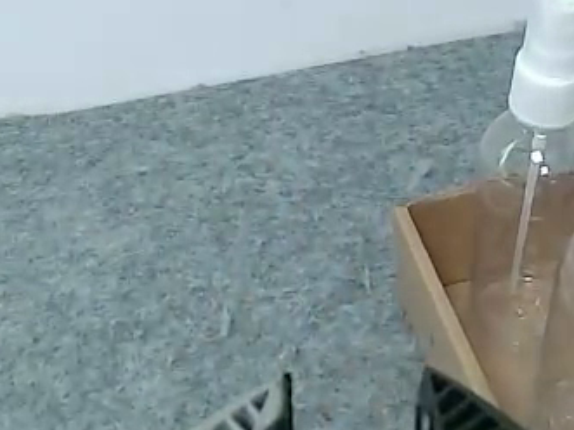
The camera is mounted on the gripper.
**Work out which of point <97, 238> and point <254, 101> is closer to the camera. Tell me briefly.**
In the depth comparison of point <97, 238> and point <254, 101>, the closer one is point <97, 238>.

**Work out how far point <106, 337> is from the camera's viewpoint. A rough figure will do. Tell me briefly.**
Looking through the camera, point <106, 337> is about 402 millimetres away.

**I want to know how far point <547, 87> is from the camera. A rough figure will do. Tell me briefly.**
The distance from the camera to point <547, 87> is 261 millimetres.

